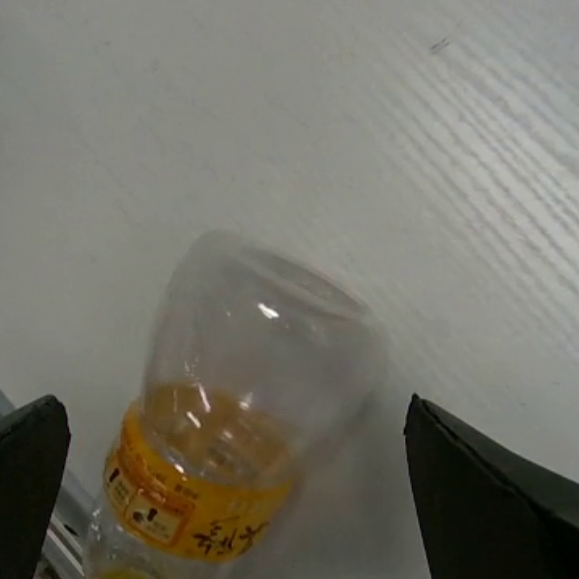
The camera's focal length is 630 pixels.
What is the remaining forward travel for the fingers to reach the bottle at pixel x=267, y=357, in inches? 2.2
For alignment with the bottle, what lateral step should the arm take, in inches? right: 0.3
